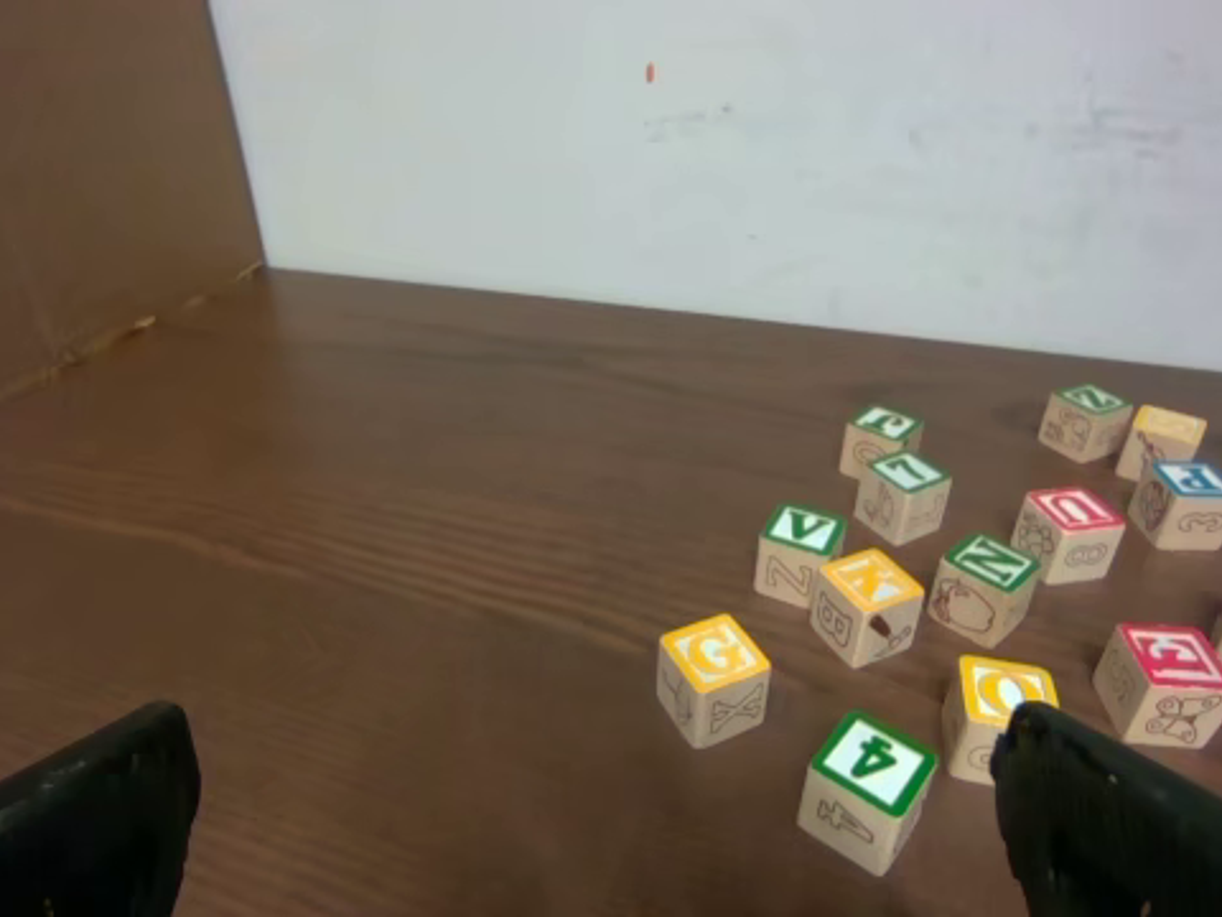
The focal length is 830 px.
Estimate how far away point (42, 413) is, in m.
0.514
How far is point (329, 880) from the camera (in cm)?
25.5
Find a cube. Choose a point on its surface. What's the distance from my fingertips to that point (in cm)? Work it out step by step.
Where the fingertips would meet: at (580, 752), depth ~ 9.5 cm
Cube: at (874, 765), depth ~ 25.3 cm
Ahead = object depth - fingertip depth = 25.3 - 9.5 = 15.8 cm
Right of the fingertips ~ 8.9 cm
Down from the fingertips ~ 6.0 cm
Distance = sqrt(ahead**2 + right**2 + down**2) = sqrt(15.8**2 + 8.9**2 + 6.0**2) = 19.1 cm
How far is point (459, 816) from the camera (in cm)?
27.3
